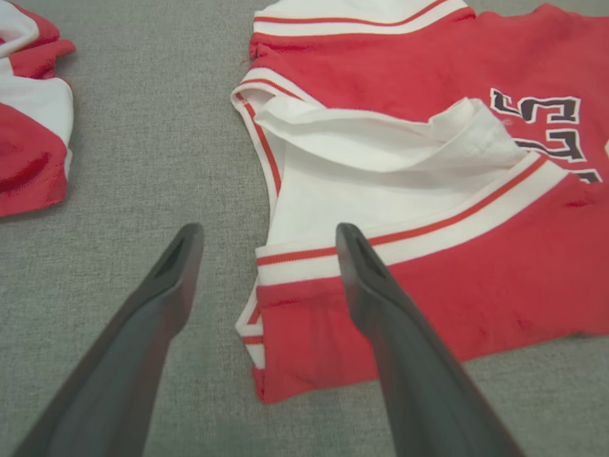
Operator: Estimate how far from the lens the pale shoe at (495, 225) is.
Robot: No pale shoe in this image.
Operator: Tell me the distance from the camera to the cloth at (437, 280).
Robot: About 158 mm.
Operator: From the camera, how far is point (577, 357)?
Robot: About 163 mm.
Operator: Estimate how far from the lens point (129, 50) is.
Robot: About 215 mm.
